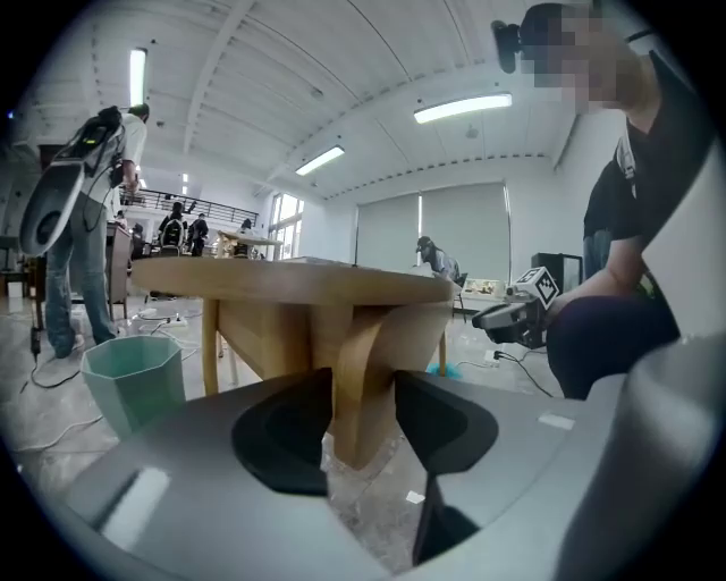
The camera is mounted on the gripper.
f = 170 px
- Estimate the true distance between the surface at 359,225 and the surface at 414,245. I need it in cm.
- approx. 170 centimetres
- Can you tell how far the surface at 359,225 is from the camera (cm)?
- approx. 450 centimetres
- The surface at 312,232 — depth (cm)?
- approx. 526 centimetres
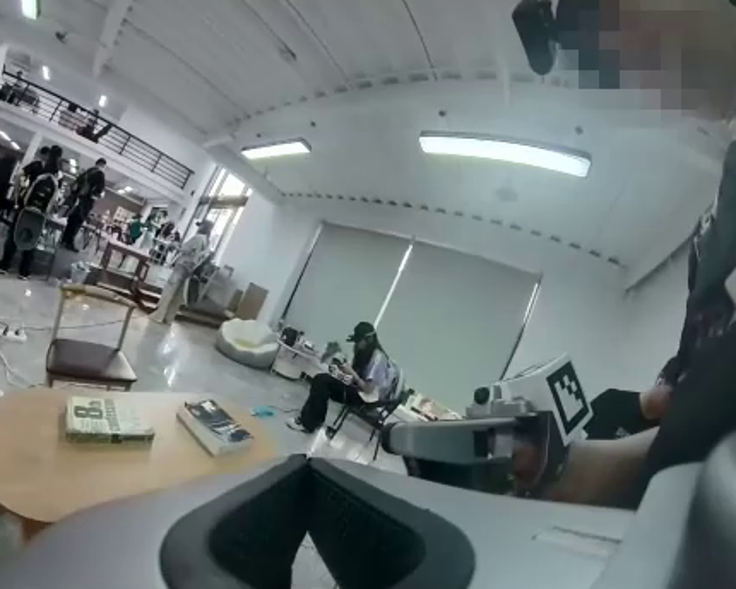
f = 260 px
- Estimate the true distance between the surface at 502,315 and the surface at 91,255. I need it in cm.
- approx. 650 centimetres
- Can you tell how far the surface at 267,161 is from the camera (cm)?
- approx. 382 centimetres
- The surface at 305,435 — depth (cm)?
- approx. 202 centimetres
